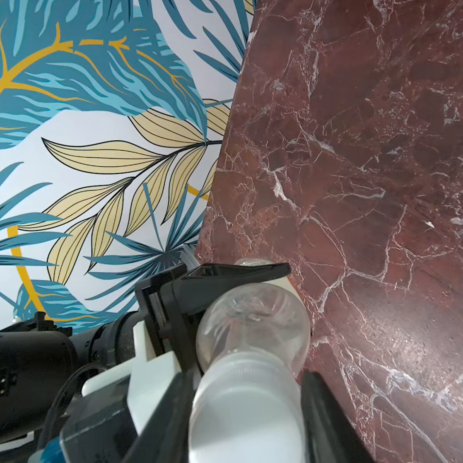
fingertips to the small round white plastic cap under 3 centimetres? yes
